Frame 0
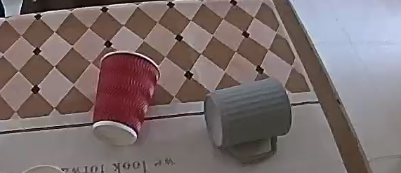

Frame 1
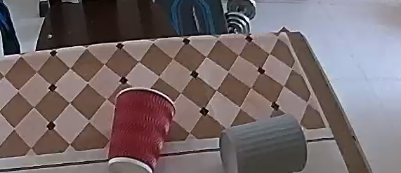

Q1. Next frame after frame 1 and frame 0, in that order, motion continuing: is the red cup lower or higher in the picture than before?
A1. higher

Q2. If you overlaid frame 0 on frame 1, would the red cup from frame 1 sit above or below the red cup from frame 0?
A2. below

